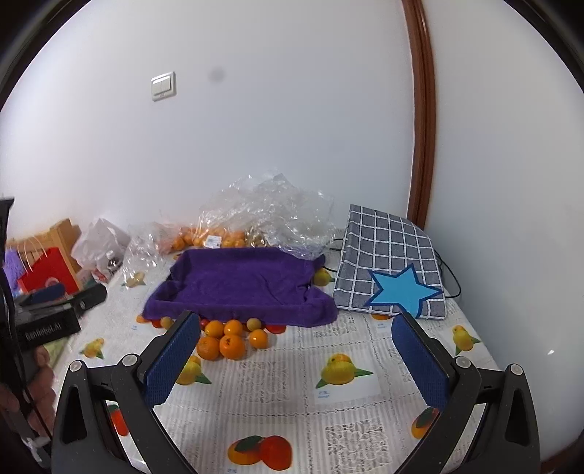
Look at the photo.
**Question:** What's the z-distance of the blue star at x=402, y=290 from the camera? I need it in cm. Tell me briefly.
**Answer:** I'd estimate 41.5 cm.

**Question:** camera to the purple towel at x=237, y=284 distance pls
I need it in cm. Tell me briefly.
**Answer:** The depth is 48.4 cm.

**Question:** Pixel x=371, y=424 — depth? I need it in cm. Tell me briefly.
**Answer:** It's roughly 21.8 cm from the lens.

**Question:** What depth does the camera see pixel x=137, y=154 at? I need it in cm. Tell me briefly.
**Answer:** Looks like 57.4 cm.

**Question:** Which sits closer to the camera, pixel x=457, y=268 or pixel x=358, y=173, in this frame? Tell me briefly.
**Answer:** I'd say pixel x=457, y=268.

**Question:** Give me the depth of pixel x=216, y=371. I need it in cm. Tell me briefly.
**Answer:** Estimated at 30.3 cm.

